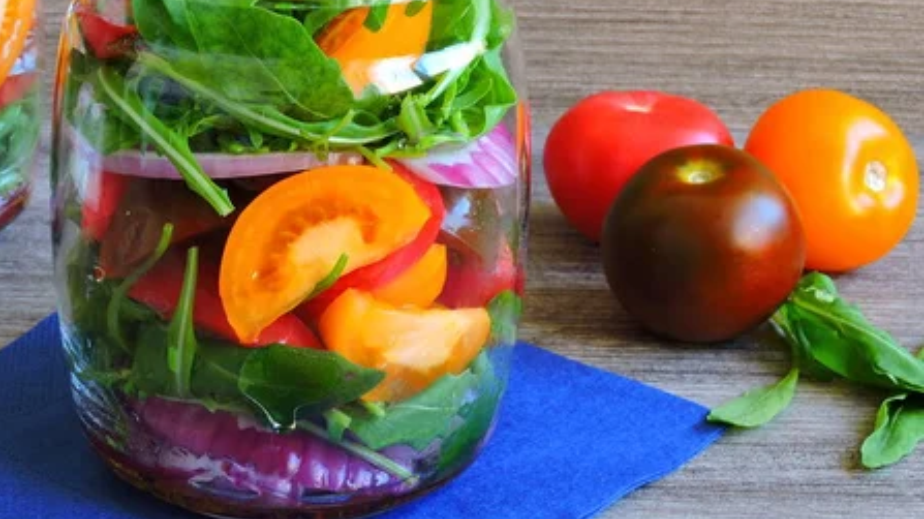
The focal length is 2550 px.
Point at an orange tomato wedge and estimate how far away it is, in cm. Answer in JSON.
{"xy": [311, 238], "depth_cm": 55.8}
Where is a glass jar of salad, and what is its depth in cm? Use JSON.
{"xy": [290, 191], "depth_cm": 55.8}
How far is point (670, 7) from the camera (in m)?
0.897
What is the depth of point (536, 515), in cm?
61.8
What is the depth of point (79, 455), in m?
0.644
